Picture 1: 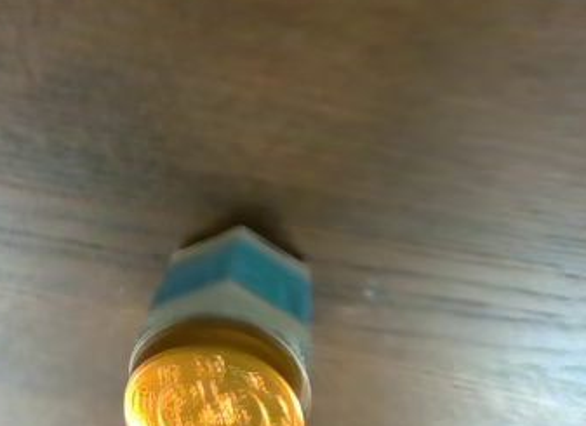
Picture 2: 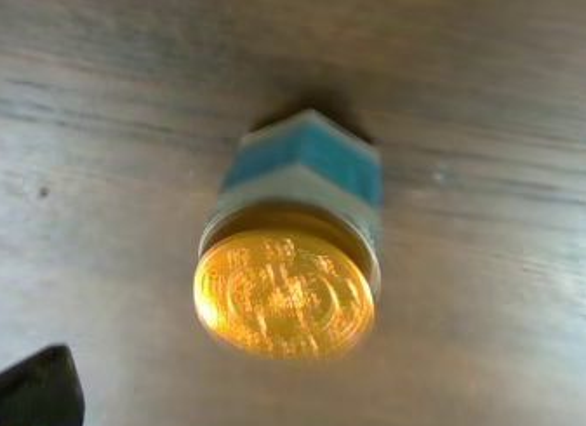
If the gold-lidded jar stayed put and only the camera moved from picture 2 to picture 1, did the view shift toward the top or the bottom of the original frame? the top
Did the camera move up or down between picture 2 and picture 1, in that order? up
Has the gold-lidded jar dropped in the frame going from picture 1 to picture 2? no
